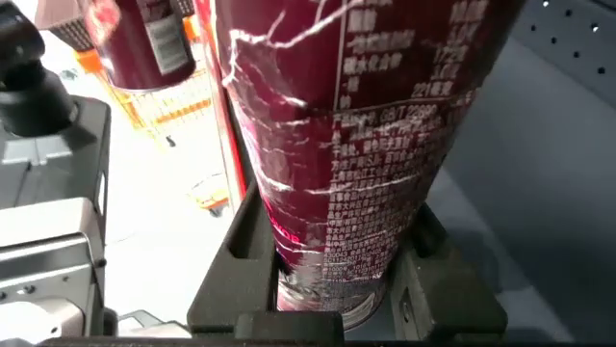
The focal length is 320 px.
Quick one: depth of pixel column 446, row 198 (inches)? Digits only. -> 9.2
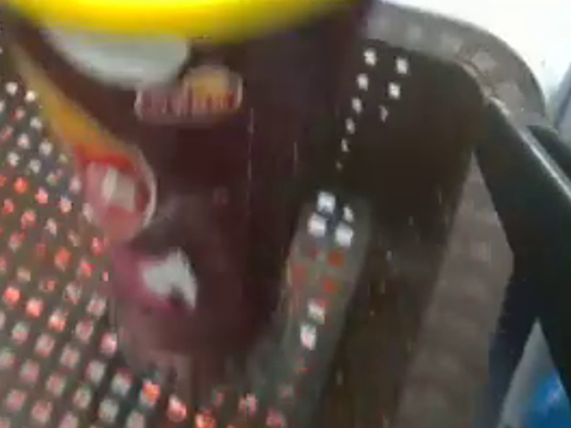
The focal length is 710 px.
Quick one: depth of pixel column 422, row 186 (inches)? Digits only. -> 10.9
